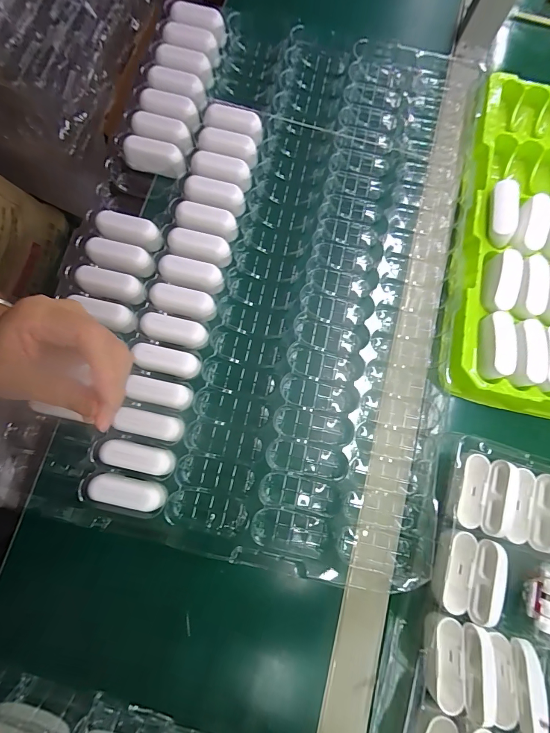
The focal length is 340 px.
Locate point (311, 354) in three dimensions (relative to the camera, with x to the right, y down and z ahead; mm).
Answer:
(37, -11, 342)

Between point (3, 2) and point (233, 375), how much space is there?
0.663m

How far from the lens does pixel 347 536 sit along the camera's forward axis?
303mm

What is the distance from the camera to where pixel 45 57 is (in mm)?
598

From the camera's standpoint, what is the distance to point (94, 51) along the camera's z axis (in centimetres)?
70.0

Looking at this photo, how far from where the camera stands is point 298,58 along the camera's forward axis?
16.01 inches

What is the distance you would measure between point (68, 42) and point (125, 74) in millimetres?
138

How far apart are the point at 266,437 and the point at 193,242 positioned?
8.12 inches

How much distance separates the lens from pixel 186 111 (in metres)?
0.374

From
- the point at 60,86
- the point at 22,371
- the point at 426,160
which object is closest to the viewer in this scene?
the point at 22,371

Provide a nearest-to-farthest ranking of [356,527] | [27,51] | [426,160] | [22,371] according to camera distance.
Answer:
1. [22,371]
2. [356,527]
3. [426,160]
4. [27,51]

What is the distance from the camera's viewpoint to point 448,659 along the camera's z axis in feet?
0.929

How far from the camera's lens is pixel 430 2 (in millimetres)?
550

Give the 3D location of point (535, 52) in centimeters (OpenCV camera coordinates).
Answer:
(39.2, -46.9, 52.4)

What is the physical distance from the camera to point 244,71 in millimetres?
409

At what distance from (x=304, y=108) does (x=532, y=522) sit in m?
0.495

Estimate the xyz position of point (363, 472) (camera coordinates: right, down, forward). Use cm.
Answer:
(8.5, 10.3, 32.0)

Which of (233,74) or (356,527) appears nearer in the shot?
(356,527)

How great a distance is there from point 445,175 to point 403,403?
10.63 inches

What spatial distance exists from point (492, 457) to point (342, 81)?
44.1cm

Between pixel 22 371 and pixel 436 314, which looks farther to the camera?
pixel 436 314

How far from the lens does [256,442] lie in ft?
1.060

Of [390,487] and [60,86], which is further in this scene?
[60,86]
